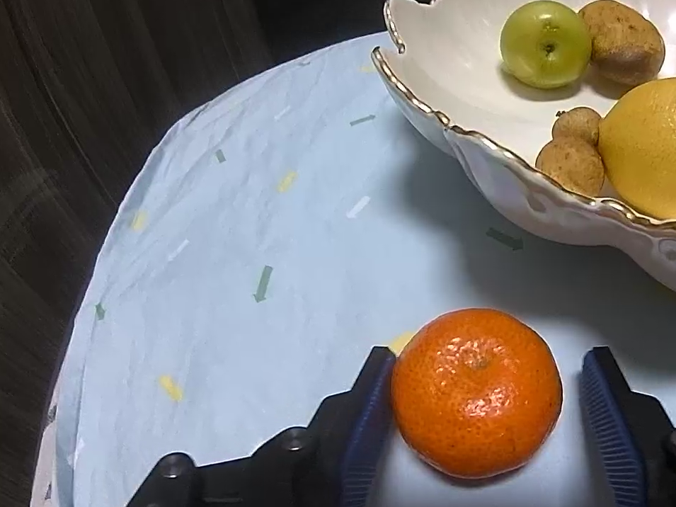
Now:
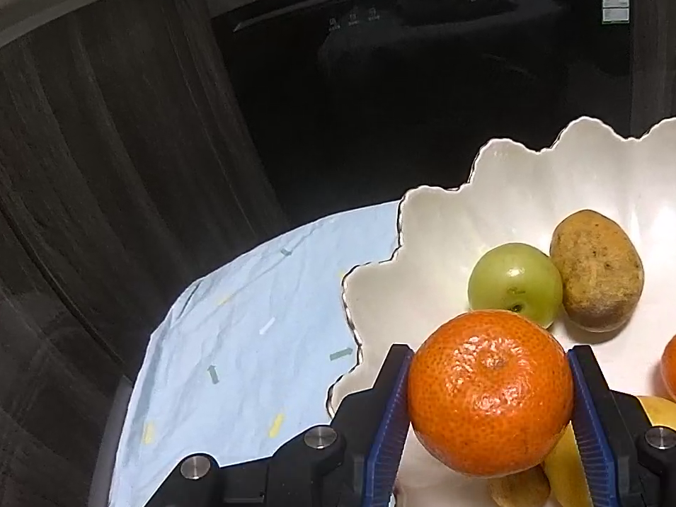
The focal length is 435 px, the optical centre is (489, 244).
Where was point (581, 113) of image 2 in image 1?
hidden
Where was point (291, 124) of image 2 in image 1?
[298, 5]
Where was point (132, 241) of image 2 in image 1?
[135, 92]
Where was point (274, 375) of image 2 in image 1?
[286, 145]
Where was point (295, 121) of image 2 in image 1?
[302, 2]
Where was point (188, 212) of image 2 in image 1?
[191, 80]
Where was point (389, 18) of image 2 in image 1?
out of view
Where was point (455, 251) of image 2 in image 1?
[485, 19]
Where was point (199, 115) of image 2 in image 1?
out of view
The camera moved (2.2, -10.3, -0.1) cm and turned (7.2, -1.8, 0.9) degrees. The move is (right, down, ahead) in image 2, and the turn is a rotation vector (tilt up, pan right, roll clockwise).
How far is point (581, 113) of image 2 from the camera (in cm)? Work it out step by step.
Same point in image 1: hidden, so can't triangulate
Depth by eye ≈ 65.4 cm
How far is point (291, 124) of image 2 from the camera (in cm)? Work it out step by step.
Same point in image 1: (298, 5)
Lens distortion: too large to triangulate
Depth by eye ≈ 58.4 cm
